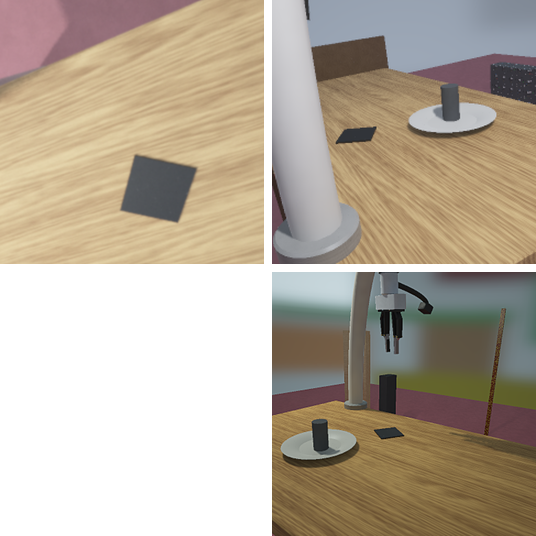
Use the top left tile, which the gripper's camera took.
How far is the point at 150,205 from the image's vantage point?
36.9 cm

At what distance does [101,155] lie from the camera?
35.6cm

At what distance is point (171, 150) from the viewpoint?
35.9 cm

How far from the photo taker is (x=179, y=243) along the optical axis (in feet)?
1.27

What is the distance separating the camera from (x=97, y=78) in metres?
0.34

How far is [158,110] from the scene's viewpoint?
34.8 cm

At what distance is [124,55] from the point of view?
334 millimetres

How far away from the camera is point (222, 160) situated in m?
0.36

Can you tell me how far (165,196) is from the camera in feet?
1.21
